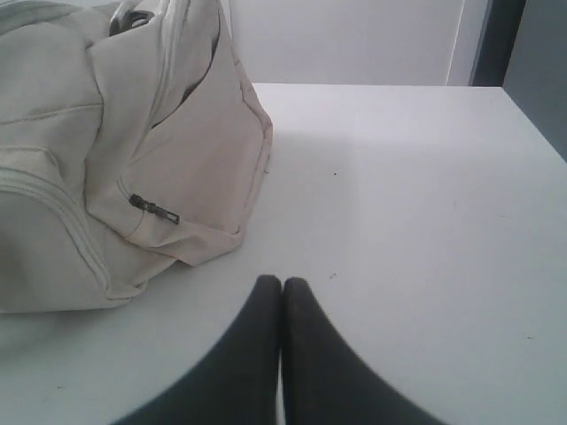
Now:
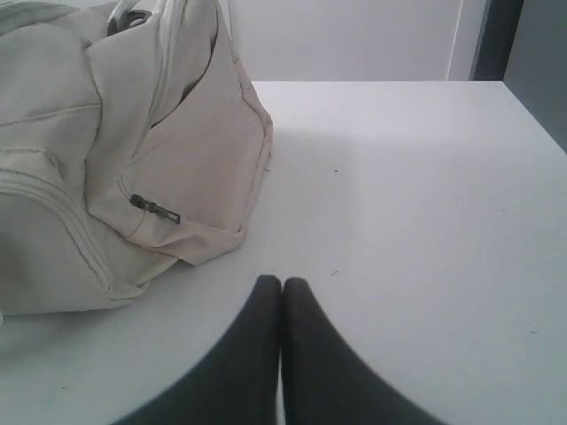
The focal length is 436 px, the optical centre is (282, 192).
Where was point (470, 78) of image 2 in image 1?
[470, 83]
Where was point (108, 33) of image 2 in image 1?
[110, 33]
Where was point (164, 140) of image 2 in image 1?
[164, 140]
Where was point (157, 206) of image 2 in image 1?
[156, 207]
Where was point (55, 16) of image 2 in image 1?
[57, 15]
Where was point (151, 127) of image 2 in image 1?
[152, 127]
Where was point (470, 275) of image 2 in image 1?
[468, 280]
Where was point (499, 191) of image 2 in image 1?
[497, 196]
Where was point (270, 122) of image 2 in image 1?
[270, 124]
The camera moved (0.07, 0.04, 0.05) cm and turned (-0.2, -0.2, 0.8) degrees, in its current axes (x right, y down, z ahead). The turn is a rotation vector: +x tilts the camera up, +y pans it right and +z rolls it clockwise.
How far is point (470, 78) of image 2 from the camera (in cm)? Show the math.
In image 1: (470, 83)
Lens distortion: small
Corrected for the turn = (470, 83) rotated by (0.2, 0.2, -0.8) degrees = (470, 79)
Disparity in y = 79 - 78 = 1 px, too small to triangulate
Depth by eye ~ 102.8 cm
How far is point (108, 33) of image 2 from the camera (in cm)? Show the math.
In image 1: (110, 33)
Lens distortion: small
Corrected for the turn = (110, 33) rotated by (0.2, 0.2, -0.8) degrees = (109, 34)
Disparity in x = 109 - 108 = 1 px, too small to triangulate
Depth by eye ~ 30.5 cm
